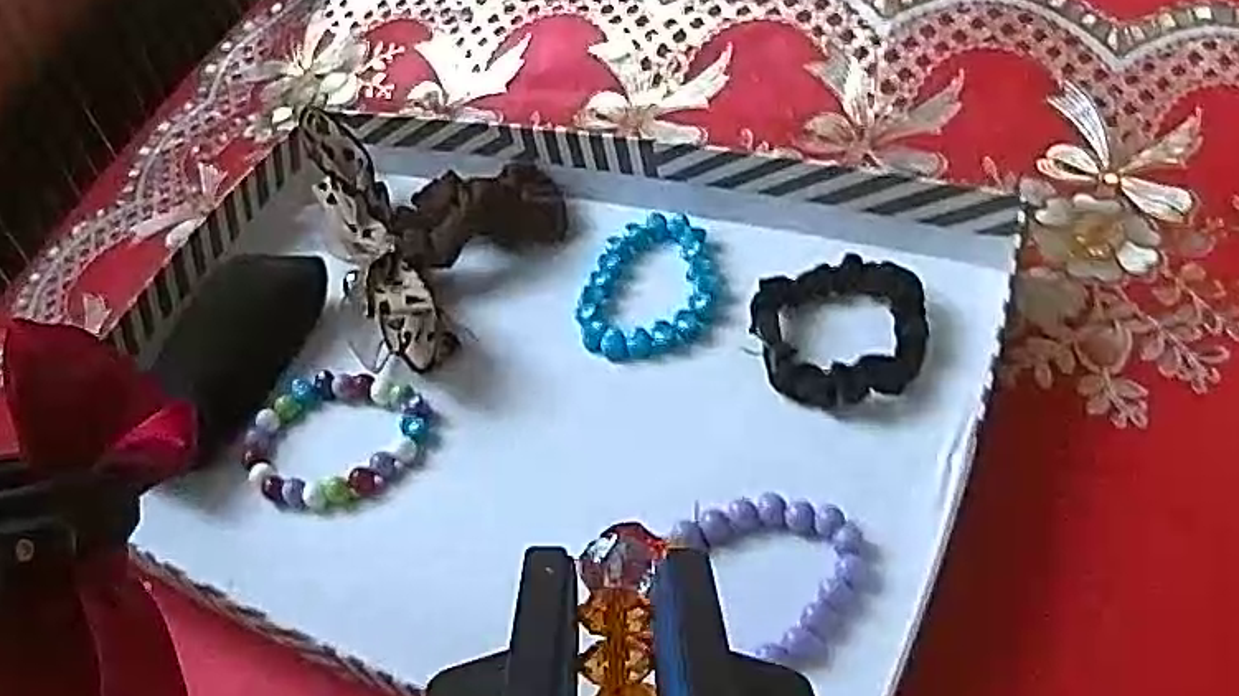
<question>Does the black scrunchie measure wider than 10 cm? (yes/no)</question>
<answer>No</answer>
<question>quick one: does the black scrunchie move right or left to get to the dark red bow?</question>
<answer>Left</answer>
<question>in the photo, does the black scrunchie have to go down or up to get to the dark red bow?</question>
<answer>Down</answer>
